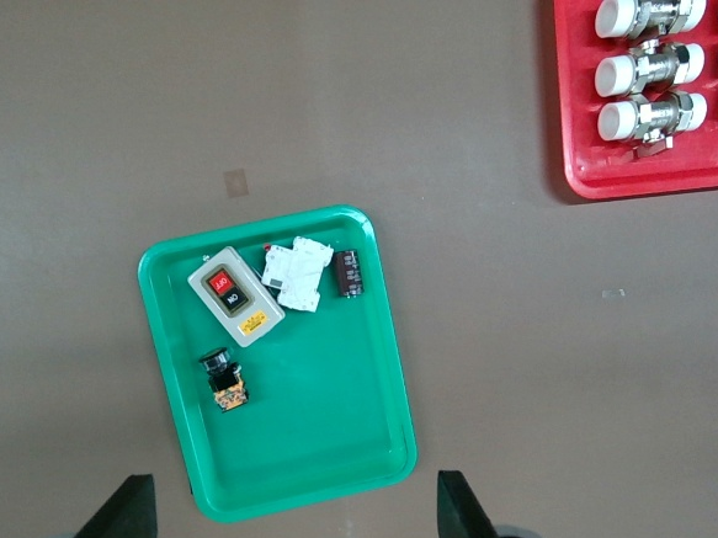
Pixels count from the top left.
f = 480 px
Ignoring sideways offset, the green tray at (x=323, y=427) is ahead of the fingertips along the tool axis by 39.9 centimetres.
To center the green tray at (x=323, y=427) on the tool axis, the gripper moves 0.2 centimetres right and 12.6 centimetres down.
